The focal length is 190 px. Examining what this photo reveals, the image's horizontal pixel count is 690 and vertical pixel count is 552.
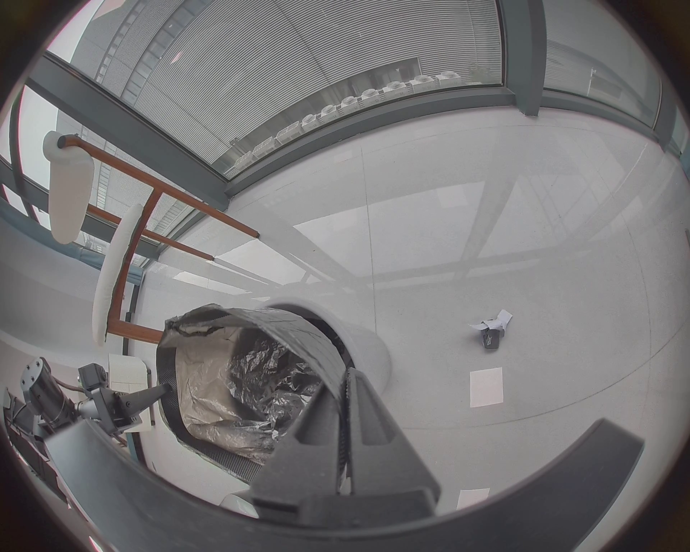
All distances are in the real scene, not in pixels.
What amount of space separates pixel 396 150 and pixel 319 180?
0.26 m

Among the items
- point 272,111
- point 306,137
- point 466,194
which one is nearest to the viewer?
point 466,194

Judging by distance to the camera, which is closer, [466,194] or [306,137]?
[466,194]

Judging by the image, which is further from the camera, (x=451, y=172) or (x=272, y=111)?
(x=272, y=111)

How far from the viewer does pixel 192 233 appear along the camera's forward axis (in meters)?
0.93

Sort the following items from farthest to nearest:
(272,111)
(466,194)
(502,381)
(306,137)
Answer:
(306,137), (272,111), (466,194), (502,381)

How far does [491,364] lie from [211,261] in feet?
3.31

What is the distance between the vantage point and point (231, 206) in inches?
30.59

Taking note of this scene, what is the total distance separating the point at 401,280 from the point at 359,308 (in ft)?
0.36

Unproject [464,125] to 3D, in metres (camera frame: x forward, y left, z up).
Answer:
(0.414, -0.375, 0.472)

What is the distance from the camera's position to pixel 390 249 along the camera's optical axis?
41.5 centimetres

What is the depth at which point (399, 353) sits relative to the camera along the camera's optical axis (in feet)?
1.17

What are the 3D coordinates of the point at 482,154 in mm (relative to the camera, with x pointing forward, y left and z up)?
(375, -375, 333)

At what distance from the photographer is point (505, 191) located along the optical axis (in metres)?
0.34

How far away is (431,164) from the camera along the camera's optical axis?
1.396ft

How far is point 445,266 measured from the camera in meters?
0.36

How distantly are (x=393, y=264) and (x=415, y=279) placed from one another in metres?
0.06

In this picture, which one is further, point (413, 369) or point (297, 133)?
point (297, 133)

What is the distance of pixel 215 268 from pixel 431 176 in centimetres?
84.5

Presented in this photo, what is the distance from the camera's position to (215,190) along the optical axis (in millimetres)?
721

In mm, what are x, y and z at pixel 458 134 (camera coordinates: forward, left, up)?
(416, -341, 427)

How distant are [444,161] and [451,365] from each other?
0.49m

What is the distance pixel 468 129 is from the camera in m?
0.41
